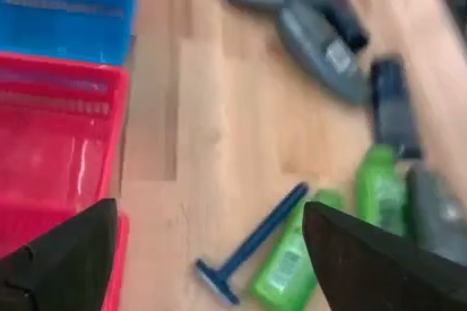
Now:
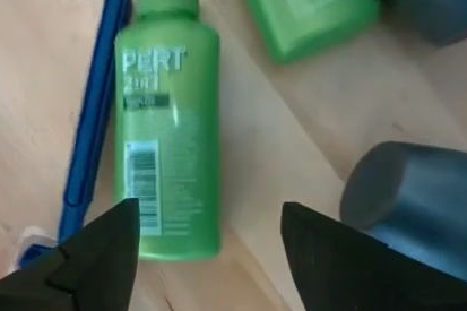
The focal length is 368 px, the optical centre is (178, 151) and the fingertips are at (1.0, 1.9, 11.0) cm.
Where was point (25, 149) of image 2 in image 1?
[221, 216]
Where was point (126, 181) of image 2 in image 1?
[280, 260]
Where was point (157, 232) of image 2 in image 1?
[280, 289]
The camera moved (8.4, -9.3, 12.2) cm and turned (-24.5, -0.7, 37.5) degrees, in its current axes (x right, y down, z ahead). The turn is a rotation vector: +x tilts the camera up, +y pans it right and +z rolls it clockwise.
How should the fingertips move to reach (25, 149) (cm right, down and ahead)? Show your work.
In image 1: (221, 216)
Lens distortion: small
With the camera's turn undone = (221, 216) rotated by (24.5, 0.7, -37.5) degrees = (207, 24)
Shift in x = 207 - 25 = 182 px
Pixels from centre = 207 - 178 = 29 px
Depth = (focal length * move right - pixels from centre * move ahead) / shift = (368 * 8.4 - 29 * 12.2) / 182 = (3091.2 - 353.8) / 182 = 2737.4 / 182 = 15.0 cm
Right of the camera = (x - centre x) * depth / focal length = (25 - 178) * 15.0 / 368 = -6.2 cm
Down from the camera = (y - centre y) * depth / focal length = (149 - 151) * 15.0 / 368 = -0.1 cm
From the fingertips = (right, down, depth) - fingertips = (-6.2, -0.1, 15.0) - (1.0, 1.9, 11.0) = (-7.2, -2.0, 4.0) cm
Between the fingers? no
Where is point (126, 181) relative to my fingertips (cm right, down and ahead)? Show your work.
In image 1: (280, 260)
Lens distortion: small
With the camera's turn undone = (280, 260) rotated by (24.5, 0.7, -37.5) degrees = (280, 23)
Shift in y = 23 - 181 = -158 px
Pixels from centre = 23 - 151 = -128 px
Depth = (focal length * move down - pixels from centre * move ahead) / shift = (368 * (-9.3) - (-128) * 12.2) / (-158) = (-3422.4 - (-1561.6)) / (-158) = -1860.8 / (-158) = 11.8 cm
Right of the camera = (x - centre x) * depth / focal length = (126 - 178) * 11.8 / 368 = -1.7 cm
Down from the camera = (y - centre y) * depth / focal length = (181 - 151) * 11.8 / 368 = 1.0 cm
From the fingertips = (right, down, depth) - fingertips = (-1.7, 1.0, 11.8) - (1.0, 1.9, 11.0) = (-2.7, -0.9, 0.8) cm
Between the fingers? maybe
